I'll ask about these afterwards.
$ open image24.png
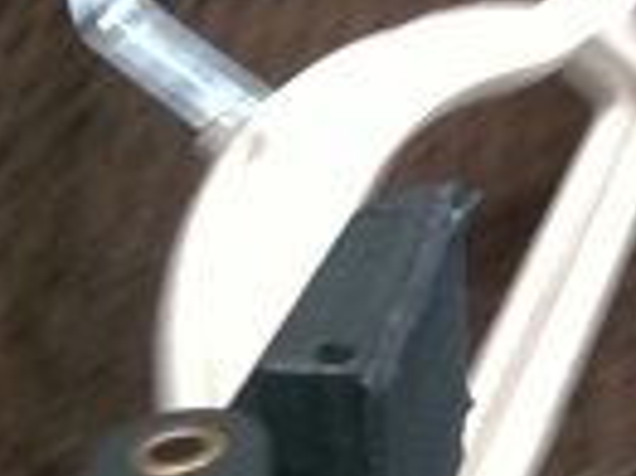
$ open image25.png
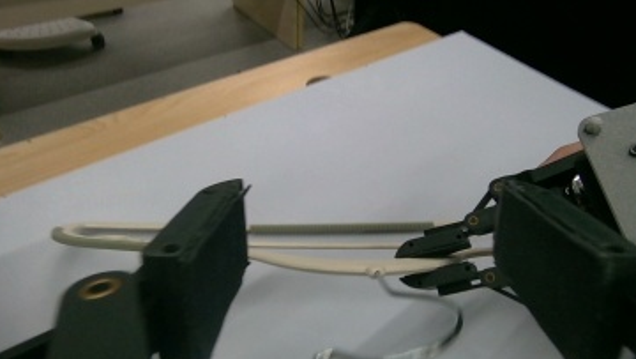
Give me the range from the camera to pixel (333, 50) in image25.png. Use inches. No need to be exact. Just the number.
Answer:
22
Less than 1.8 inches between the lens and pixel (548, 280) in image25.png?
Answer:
no
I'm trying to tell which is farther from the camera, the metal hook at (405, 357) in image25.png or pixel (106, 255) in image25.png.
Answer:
pixel (106, 255) in image25.png
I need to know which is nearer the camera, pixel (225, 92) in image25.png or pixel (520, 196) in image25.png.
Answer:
pixel (520, 196) in image25.png
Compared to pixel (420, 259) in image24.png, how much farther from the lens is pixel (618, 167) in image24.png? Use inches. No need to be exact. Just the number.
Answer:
6
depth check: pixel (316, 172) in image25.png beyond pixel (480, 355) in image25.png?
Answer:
yes
